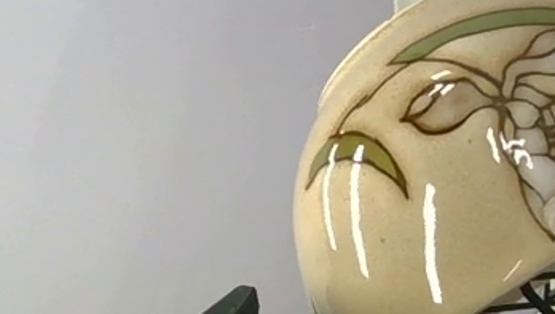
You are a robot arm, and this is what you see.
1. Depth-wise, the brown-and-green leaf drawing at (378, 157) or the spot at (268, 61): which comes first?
the brown-and-green leaf drawing at (378, 157)
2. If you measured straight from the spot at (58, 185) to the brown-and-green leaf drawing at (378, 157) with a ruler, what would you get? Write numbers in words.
sixty centimetres
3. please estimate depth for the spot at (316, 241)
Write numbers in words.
fourteen centimetres
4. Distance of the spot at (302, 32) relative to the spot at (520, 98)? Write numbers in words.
fifty-nine centimetres
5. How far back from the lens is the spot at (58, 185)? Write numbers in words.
sixty-nine centimetres
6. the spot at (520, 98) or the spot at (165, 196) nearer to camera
the spot at (520, 98)
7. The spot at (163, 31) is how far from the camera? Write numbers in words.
sixty-nine centimetres
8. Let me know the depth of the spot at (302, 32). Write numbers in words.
sixty-nine centimetres
